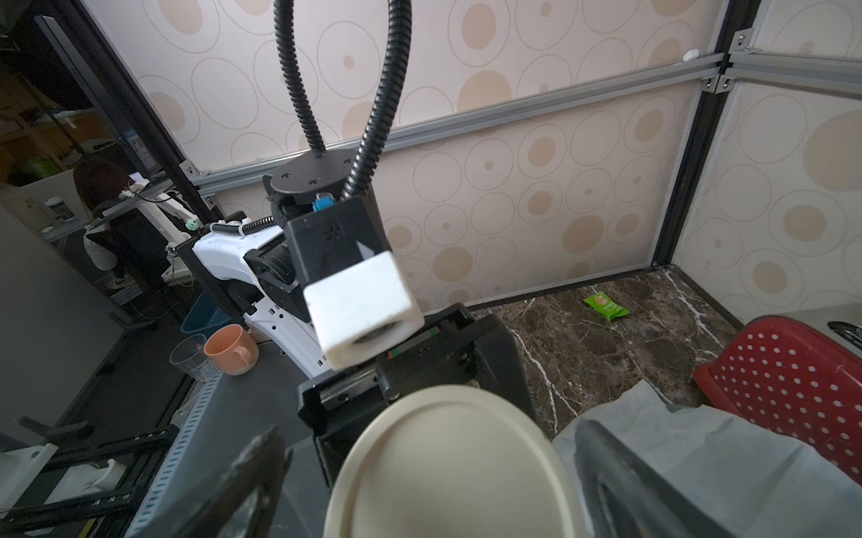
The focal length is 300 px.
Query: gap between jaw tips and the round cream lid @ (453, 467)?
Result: 10 millimeters
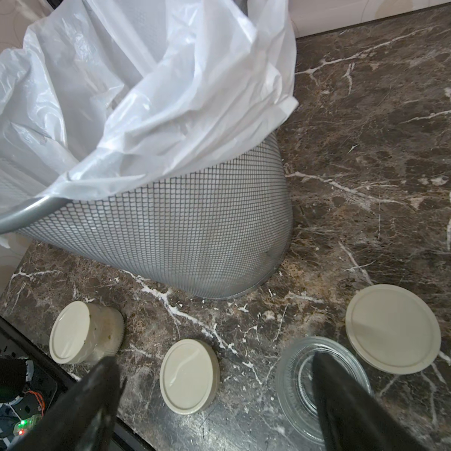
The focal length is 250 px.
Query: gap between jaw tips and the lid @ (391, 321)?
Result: 240 millimeters
